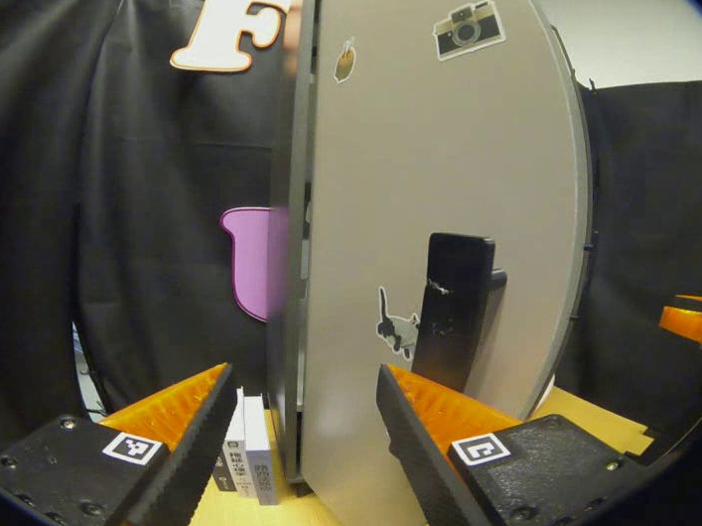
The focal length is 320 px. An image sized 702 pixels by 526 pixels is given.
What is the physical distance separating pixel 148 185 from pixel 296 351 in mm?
473

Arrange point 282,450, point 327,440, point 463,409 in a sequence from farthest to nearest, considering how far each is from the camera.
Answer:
point 282,450
point 327,440
point 463,409

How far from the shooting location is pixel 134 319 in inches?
21.39

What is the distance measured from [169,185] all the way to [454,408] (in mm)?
622

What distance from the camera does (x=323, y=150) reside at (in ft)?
0.859

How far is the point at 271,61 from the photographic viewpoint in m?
0.519

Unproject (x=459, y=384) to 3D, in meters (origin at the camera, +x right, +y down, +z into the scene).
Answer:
(0.046, 0.058, 0.118)

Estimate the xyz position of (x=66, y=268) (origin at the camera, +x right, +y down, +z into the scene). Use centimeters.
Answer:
(-48.9, 2.9, 38.7)

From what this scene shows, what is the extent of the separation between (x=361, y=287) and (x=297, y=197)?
122mm

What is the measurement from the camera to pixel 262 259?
62.9 cm

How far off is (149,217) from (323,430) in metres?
0.528

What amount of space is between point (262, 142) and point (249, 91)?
0.128 meters

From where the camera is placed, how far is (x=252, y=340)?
0.672 m

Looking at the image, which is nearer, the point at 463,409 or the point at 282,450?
the point at 463,409

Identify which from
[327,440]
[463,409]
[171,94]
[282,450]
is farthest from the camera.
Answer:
[171,94]

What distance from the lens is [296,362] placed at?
32.4 centimetres

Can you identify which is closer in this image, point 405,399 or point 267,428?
point 405,399

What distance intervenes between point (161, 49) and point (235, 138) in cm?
30.5

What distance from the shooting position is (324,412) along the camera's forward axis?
29.3cm

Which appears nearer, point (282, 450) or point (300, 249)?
point (300, 249)

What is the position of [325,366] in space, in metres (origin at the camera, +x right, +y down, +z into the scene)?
(-0.022, 0.111, 0.284)

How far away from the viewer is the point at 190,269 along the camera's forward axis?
1.923ft

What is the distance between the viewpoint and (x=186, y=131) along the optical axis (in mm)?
509
